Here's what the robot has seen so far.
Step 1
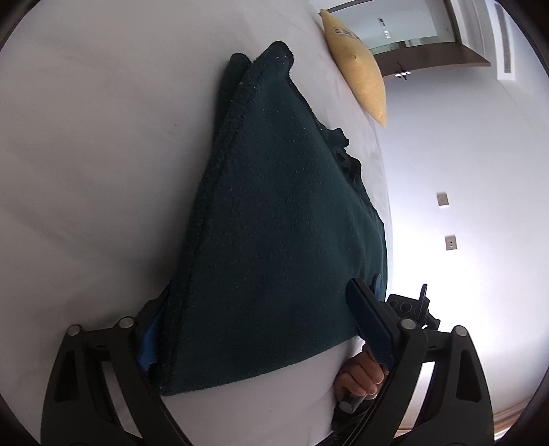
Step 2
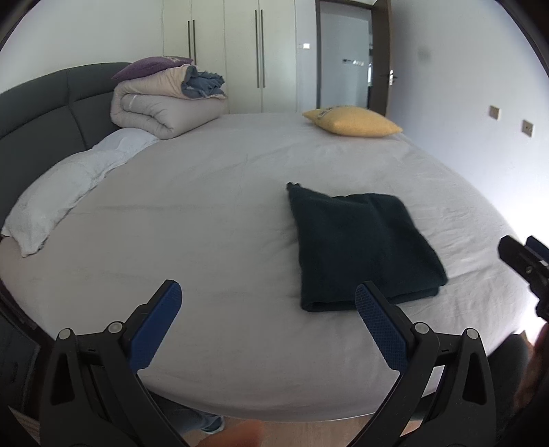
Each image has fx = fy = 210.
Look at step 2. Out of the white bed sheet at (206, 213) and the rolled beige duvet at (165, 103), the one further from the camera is the rolled beige duvet.
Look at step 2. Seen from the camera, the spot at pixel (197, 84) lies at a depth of 94.3 cm.
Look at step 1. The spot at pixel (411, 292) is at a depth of 136.8 cm.
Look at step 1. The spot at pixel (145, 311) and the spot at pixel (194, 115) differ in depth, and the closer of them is the spot at pixel (145, 311).
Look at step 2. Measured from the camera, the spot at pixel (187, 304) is 27.6 cm away.
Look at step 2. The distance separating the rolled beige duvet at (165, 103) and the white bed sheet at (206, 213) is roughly 83.8 cm.
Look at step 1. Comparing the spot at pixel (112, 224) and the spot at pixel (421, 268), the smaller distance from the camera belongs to the spot at pixel (112, 224).
